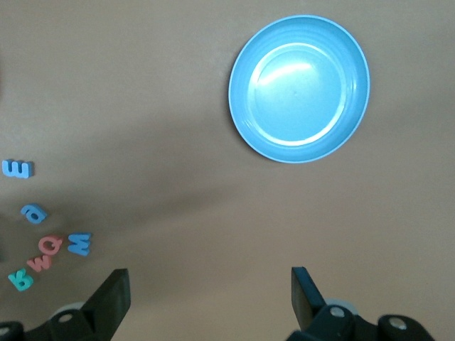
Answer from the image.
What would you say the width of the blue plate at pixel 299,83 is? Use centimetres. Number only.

19.5

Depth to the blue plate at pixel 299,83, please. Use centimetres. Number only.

39.4

